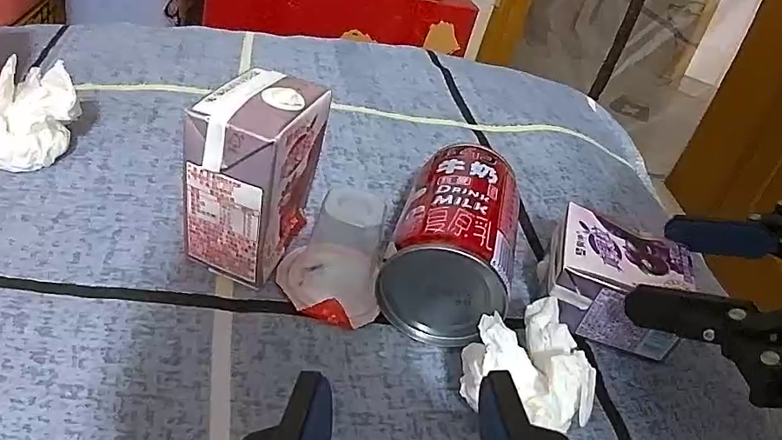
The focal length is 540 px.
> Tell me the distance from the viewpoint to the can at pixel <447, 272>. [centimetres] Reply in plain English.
The distance from the camera to the can at pixel <447, 272> is 19.4 centimetres.
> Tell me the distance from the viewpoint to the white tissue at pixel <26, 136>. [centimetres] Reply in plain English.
The distance from the camera to the white tissue at pixel <26, 136> is 21.3 centimetres.
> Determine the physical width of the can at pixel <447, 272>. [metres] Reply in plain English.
Edge to edge, the can at pixel <447, 272> spans 0.047 metres.
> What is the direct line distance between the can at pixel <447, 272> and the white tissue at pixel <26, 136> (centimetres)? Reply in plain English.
As the crow flies, the can at pixel <447, 272> to the white tissue at pixel <26, 136> is 21.6 centimetres.
